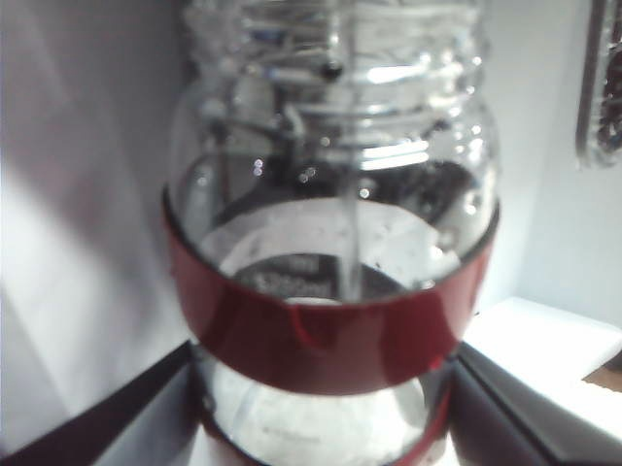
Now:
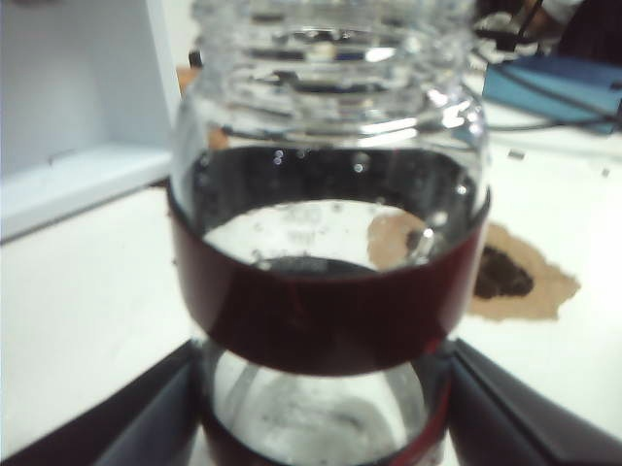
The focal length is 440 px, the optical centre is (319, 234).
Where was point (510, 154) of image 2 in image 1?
out of view
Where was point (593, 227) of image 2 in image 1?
out of view
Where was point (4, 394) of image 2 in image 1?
out of view
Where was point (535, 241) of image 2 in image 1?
out of view
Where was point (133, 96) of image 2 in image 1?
out of view
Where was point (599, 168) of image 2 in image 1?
out of view
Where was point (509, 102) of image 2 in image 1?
out of view
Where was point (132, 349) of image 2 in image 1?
out of view
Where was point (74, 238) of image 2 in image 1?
out of view
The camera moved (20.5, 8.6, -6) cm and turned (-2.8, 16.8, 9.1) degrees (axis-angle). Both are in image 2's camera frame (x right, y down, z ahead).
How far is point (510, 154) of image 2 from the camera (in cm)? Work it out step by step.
Same point in image 1: out of view, so can't triangulate
Estimated depth ≈ 33.6 cm
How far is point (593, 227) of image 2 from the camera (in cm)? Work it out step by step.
Same point in image 1: out of view, so can't triangulate
Estimated depth ≈ 25.6 cm
